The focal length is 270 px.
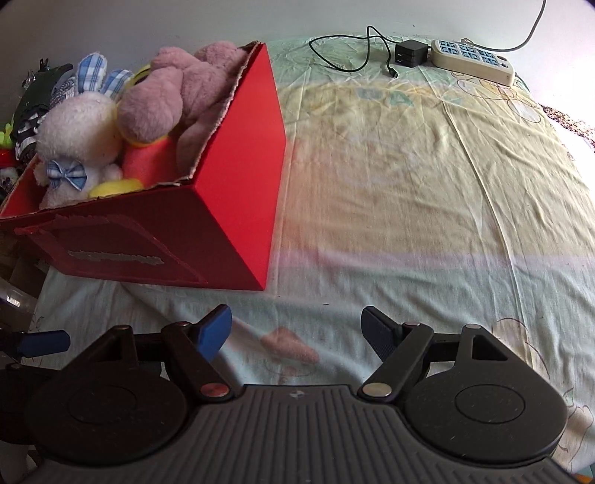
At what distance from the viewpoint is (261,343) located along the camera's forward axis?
199 mm

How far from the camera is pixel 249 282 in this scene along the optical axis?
0.21 m

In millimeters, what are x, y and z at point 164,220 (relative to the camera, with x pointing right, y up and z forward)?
(-74, 12, 141)

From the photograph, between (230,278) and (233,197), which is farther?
(230,278)

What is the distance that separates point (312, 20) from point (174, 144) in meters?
0.55

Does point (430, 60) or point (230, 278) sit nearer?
point (230, 278)

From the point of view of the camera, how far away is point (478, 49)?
36.5 cm

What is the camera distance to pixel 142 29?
49.3cm

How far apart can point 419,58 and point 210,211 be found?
1.564ft

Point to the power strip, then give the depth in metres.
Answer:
(475, 62), 0.339 metres

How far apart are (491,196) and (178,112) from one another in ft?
0.95

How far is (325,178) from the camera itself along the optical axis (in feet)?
0.92

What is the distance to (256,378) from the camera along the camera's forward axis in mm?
188

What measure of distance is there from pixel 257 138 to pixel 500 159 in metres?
0.28

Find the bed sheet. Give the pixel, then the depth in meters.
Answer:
[409,187], 0.257 meters

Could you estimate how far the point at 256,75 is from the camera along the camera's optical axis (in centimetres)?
19.1

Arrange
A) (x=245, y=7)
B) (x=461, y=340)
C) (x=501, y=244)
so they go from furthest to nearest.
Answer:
(x=245, y=7)
(x=501, y=244)
(x=461, y=340)

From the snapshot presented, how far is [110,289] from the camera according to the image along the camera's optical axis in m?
0.25

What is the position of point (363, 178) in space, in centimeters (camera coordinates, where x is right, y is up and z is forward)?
(6.5, 6.4, 27.2)
